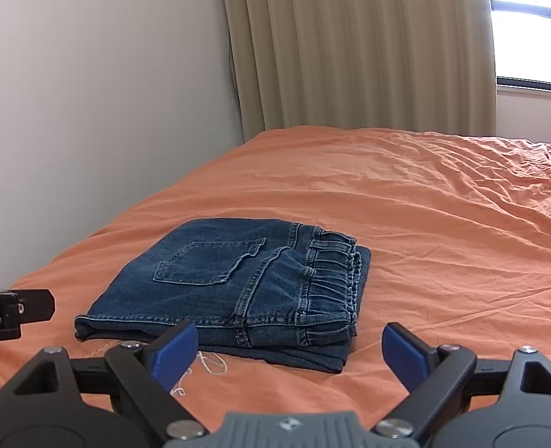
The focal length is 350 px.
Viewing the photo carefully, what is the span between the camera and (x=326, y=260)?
40.4 centimetres

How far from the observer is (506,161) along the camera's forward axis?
2.526 feet

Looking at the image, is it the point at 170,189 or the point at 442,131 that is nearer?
the point at 170,189

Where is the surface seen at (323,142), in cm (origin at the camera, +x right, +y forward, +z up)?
(14.2, 104.5, 24.4)

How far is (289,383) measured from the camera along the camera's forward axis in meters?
0.289

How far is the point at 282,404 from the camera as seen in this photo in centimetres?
26.9

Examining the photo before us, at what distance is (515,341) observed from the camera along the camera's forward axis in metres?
0.286

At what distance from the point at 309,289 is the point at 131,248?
0.350 m

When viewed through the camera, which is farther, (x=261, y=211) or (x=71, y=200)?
(x=71, y=200)

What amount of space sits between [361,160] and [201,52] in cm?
115.8

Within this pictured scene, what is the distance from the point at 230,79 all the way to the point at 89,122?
0.963 meters

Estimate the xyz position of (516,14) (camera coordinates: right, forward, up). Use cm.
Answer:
(123.7, 129.4, 112.2)

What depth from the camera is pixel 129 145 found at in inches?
49.54

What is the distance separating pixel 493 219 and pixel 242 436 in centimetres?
59.1

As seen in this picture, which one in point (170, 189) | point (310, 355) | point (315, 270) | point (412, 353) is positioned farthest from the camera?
point (170, 189)

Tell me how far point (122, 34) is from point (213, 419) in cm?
135.8

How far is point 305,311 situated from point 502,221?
1.309ft

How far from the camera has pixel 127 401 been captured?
6.7cm

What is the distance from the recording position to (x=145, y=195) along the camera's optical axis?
1.348 m

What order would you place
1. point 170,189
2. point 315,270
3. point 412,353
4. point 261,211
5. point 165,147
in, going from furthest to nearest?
point 165,147 → point 170,189 → point 261,211 → point 315,270 → point 412,353

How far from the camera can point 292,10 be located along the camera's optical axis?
63.38 inches

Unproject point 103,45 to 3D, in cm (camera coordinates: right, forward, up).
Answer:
(-63.0, 106.6, 65.1)

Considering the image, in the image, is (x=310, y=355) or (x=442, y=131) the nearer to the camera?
(x=310, y=355)
